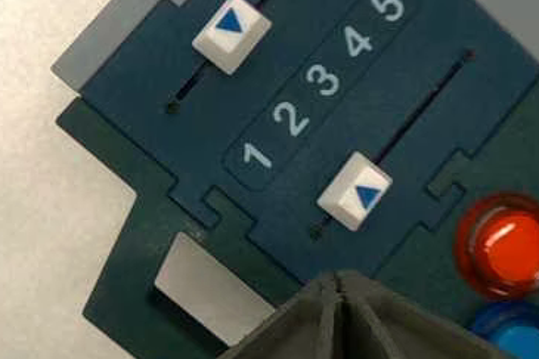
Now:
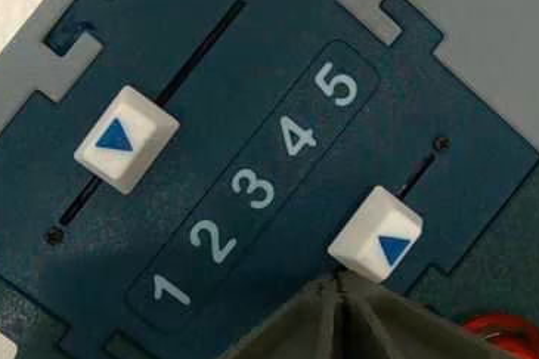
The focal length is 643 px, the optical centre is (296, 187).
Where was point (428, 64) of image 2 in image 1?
out of view
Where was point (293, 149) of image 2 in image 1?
[354, 52]
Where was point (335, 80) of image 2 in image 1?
[387, 1]
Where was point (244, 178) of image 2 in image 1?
[316, 71]
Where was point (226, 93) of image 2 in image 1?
[305, 7]
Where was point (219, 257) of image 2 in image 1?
[295, 132]
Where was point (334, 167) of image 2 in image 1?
[385, 67]
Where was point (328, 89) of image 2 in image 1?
[381, 7]
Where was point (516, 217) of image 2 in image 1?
[524, 116]
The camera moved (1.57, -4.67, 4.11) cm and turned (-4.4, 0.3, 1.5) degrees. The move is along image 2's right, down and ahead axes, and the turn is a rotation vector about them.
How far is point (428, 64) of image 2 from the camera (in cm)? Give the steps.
In image 1: out of view, so can't triangulate
Depth by eye ~ 14.9 cm
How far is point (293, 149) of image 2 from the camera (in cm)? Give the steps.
In image 1: (354, 52)
Lens distortion: small
Without the rotation = (354, 52) rotated by (4.4, -0.3, -1.5) degrees = (347, -2)
Disparity in y = -2 - 149 = -151 px
Pixels from centre = -2 - 187 = -189 px
Depth = (focal length * move down - pixels from centre * move ahead) / disparity = (643 * (-4.67) - (-189) * 4.11) / (-151) = (-3002.81 - (-776.79)) / (-151) = -2226.02 / (-151) = 14.7 cm
